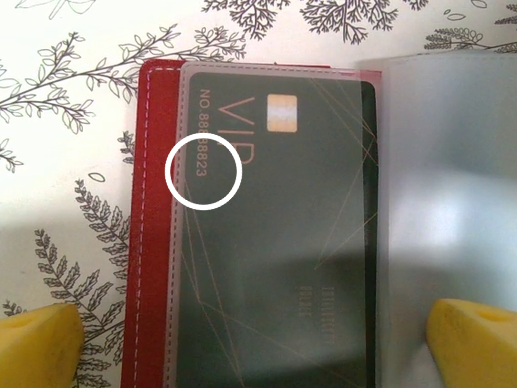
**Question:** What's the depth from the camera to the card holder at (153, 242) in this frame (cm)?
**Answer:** 9.6

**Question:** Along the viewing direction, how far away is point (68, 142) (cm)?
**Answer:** 10.7

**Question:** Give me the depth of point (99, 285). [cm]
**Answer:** 9.9

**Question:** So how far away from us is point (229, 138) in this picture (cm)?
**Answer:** 9.8

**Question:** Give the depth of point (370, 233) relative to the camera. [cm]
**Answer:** 9.7

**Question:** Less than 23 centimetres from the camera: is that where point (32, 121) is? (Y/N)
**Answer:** Y

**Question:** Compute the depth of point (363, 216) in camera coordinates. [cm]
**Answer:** 9.8

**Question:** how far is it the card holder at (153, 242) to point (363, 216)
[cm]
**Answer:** 5.8

